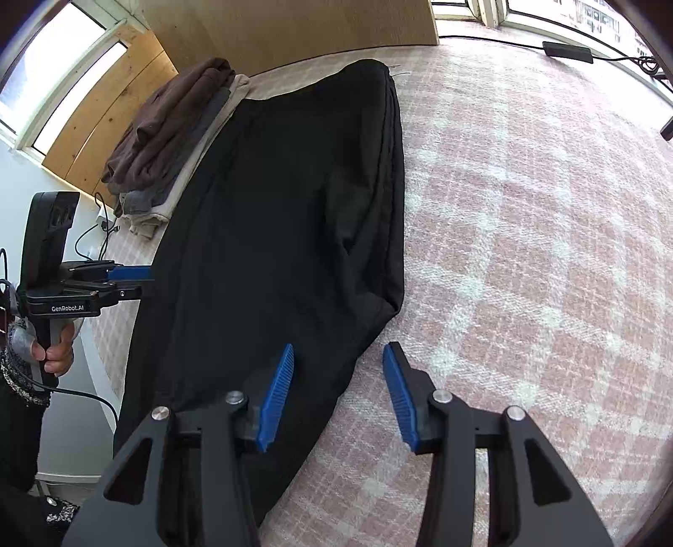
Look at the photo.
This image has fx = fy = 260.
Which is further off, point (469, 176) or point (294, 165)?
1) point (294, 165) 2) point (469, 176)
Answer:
1)
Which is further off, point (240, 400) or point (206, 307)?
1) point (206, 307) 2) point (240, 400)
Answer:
1)
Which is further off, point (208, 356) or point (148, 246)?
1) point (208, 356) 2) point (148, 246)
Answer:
2)
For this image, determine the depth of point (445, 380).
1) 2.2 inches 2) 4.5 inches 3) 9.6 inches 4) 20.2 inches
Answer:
2)
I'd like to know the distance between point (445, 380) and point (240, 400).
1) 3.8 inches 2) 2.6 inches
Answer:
1)
